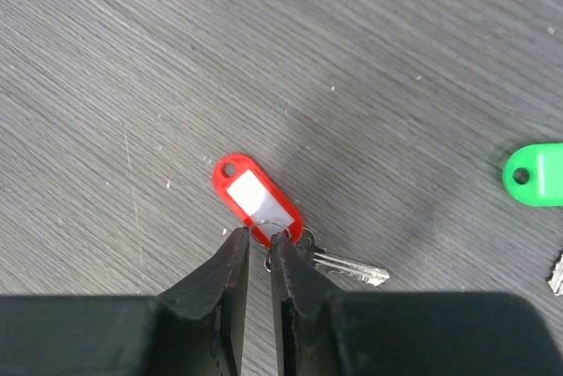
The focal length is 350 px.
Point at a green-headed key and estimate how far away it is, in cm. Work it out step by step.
Pixel: (556, 173)
Opposite edges: (556, 143), (556, 205)
Apparent span = 205 - 143 = 62 px
Real span ≈ 2.2 cm
Distance = focal length × real span / apparent span = 350 × 2.2 / 62 = 12.4 cm
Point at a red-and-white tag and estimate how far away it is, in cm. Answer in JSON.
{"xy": [251, 195], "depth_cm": 15.3}
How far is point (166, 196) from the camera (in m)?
0.165
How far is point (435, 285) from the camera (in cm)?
14.4
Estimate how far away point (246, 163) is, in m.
0.152
